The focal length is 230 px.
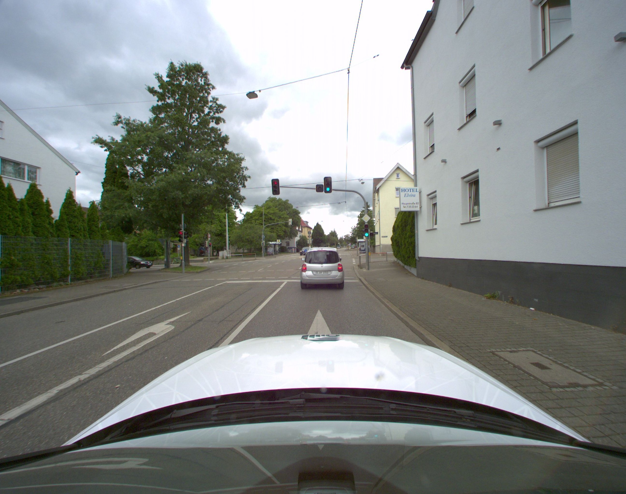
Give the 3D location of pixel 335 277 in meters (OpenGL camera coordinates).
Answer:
(0.66, -1.13, -8.30)

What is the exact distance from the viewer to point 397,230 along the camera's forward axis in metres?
12.8

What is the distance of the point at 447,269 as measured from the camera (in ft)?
26.6

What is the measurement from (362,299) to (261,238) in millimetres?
38710

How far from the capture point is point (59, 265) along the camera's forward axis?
10381 mm

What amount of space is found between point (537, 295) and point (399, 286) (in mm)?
3897

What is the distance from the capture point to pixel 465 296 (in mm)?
6343

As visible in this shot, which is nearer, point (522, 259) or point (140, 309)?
point (522, 259)

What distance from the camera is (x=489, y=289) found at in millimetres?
6168

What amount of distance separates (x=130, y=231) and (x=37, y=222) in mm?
10181

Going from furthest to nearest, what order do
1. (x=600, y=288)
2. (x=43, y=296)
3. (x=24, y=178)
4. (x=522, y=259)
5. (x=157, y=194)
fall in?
(x=24, y=178), (x=157, y=194), (x=43, y=296), (x=522, y=259), (x=600, y=288)

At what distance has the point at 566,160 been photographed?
447cm

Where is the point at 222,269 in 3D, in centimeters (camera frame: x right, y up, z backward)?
(-806, -200, -1986)

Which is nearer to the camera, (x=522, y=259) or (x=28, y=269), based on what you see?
(x=522, y=259)

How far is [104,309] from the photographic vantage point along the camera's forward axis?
20.9 feet

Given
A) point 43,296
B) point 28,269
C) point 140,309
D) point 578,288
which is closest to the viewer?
point 578,288

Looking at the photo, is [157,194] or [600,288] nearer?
[600,288]

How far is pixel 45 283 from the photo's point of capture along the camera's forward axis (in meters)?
10.1

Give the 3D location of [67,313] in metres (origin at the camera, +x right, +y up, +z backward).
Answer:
(-6.68, -1.79, -6.25)

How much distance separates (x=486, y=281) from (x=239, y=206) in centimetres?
2174

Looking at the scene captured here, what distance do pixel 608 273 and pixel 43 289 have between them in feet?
55.6

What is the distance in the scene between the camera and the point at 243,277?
42.4ft

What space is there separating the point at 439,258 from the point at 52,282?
16.4 m
